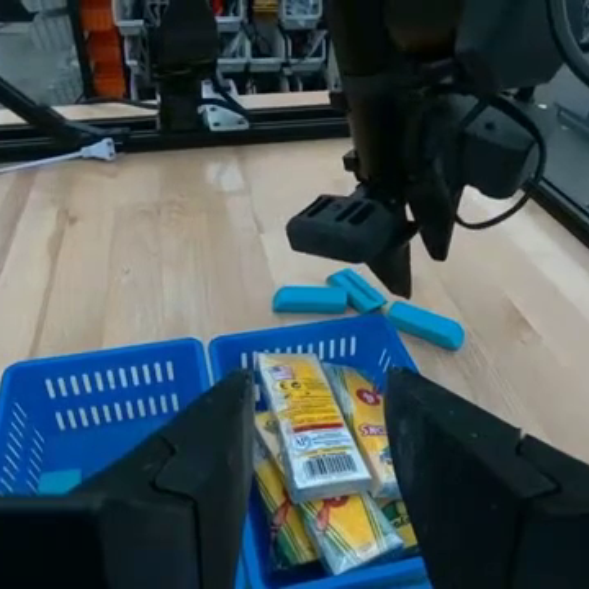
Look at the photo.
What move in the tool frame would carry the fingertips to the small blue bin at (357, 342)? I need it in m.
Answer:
Right by 0.047 metres, down by 0.090 metres, forward by 0.210 metres.
